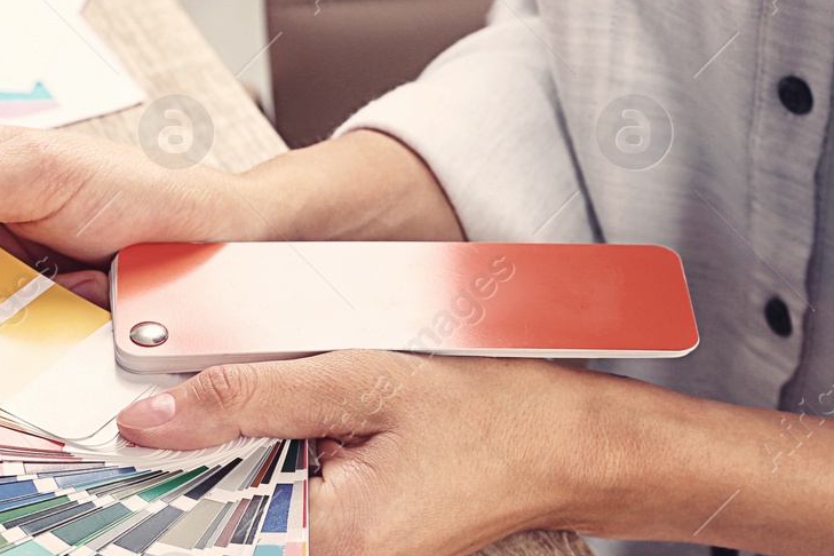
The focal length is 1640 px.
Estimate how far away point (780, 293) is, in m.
0.649
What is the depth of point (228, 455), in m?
0.469
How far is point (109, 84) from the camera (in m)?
0.667
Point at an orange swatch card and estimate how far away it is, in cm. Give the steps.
Pixel: (397, 303)
Endpoints: (112, 303), (689, 298)
Apparent span = √((689 − 112)² + (303 − 298)²) = 577 px
Real span ≈ 17.5 cm
Distance = focal length × real span / apparent span = 1640 × 17.5 / 577 = 49.7 cm
